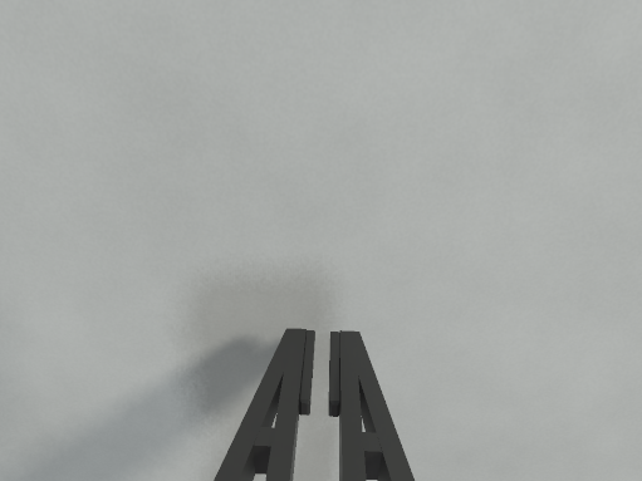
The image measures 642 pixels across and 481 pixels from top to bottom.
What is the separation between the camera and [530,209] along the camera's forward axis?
0.293 ft

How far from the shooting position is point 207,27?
3.00 inches

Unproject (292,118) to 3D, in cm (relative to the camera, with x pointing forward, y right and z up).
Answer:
(8.3, -0.6, 2.5)

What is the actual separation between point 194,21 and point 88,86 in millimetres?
26

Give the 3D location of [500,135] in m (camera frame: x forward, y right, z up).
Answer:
(0.083, 0.037, 0.022)

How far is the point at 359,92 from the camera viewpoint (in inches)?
3.16

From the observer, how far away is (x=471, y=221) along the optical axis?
0.091 metres

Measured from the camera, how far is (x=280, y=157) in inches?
3.41

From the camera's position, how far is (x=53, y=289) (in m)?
0.104

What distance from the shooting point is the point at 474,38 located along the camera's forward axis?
75mm

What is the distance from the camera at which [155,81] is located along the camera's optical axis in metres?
0.081

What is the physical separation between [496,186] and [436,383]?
5.8 centimetres

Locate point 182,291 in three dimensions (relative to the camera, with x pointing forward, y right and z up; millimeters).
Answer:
(103, -35, -13)

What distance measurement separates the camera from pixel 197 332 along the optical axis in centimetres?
10.8

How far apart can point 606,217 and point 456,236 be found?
33 millimetres

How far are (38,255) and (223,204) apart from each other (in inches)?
1.95
